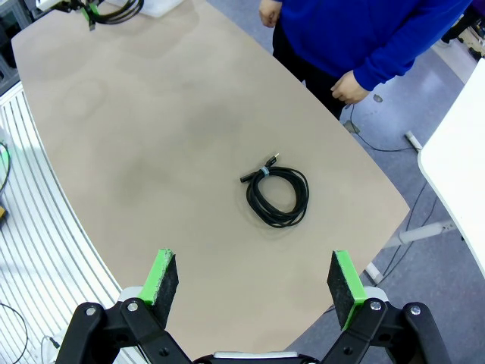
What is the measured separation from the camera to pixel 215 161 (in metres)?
0.552

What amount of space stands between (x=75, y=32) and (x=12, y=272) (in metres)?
0.713

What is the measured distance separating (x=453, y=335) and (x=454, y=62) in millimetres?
2856

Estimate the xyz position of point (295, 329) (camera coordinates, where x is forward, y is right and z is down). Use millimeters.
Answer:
(470, 100, 269)

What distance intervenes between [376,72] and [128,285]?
77.0cm

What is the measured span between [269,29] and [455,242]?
220.8 cm

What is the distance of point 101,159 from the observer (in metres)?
0.517

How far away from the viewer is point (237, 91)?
2.012ft

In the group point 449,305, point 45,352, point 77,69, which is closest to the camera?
point 45,352

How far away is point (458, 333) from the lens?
136.2cm

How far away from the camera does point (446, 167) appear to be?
66.0cm

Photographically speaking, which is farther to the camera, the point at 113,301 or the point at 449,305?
the point at 449,305

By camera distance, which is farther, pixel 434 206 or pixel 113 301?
pixel 434 206

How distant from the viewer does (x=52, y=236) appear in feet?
1.913

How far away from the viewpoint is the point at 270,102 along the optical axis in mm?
617

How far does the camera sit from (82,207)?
1.578 ft

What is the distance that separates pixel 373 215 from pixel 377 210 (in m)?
0.018

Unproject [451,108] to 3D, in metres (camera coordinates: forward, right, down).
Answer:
(0.740, 0.734, -0.280)

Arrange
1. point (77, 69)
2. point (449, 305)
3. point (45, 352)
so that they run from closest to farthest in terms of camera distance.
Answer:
point (45, 352)
point (77, 69)
point (449, 305)

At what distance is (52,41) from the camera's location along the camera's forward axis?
0.600 meters

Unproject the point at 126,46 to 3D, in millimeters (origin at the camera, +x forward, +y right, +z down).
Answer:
(617, -312, -377)

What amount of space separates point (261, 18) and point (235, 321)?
0.928 meters

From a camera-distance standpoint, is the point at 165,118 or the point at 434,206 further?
the point at 434,206
